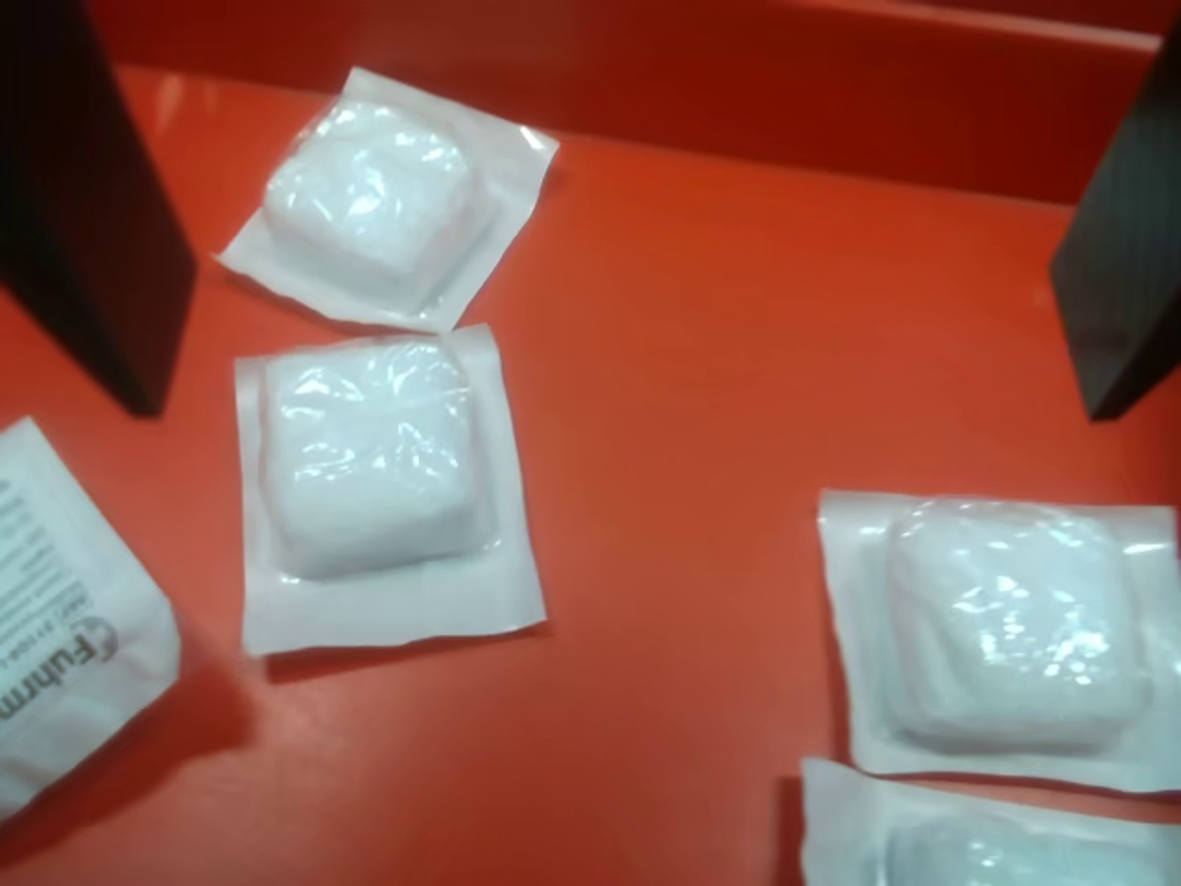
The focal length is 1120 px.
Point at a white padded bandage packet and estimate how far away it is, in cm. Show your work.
Position in the image: (1010, 628)
Endpoints: (994, 773), (1006, 502)
Apparent span = sqrt((1006 - 994)**2 + (773 - 502)**2) = 271 px
True span ~ 6.2 cm
Depth = focal length * true span / apparent span = 1120 * 6.2 / 271 = 25.6 cm
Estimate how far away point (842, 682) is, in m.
0.268
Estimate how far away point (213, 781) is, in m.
0.253
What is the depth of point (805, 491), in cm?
29.4
